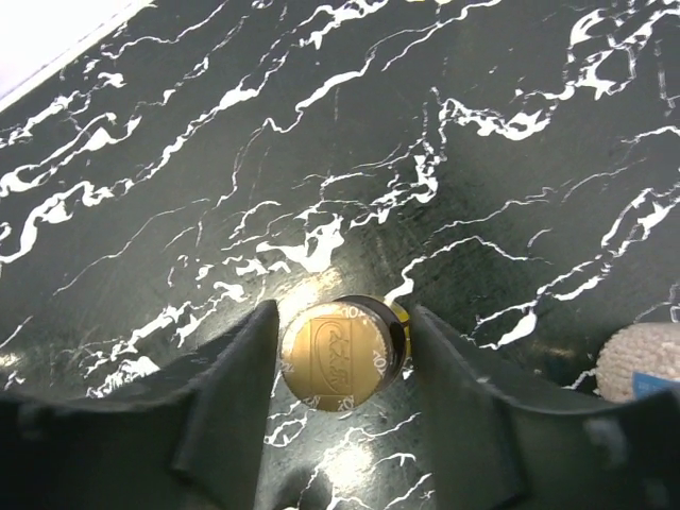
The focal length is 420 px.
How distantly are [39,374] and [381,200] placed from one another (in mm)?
263

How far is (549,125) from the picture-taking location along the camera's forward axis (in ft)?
0.838

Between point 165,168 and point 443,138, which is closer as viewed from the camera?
point 443,138

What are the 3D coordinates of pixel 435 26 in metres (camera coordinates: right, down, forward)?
(0.061, -0.156, 0.276)

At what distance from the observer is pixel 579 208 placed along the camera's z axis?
0.806 feet

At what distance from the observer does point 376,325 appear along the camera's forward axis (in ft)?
0.343

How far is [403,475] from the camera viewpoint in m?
0.240

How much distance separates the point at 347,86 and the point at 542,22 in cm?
13.1

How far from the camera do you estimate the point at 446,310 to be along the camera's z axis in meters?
0.249

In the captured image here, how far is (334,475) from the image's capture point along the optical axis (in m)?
0.246

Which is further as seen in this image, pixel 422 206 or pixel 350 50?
pixel 350 50

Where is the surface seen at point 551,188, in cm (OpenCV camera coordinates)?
(12.5, -4.3, 25.0)

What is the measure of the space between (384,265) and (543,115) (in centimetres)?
13.6

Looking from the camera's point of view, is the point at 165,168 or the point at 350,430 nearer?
the point at 350,430

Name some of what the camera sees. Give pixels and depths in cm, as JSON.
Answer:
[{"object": "gold-capped bottle", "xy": [342, 356], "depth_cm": 10.4}]

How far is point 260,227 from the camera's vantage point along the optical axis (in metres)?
0.275

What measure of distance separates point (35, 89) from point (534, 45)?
1.204 feet

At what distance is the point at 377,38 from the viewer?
0.281 m
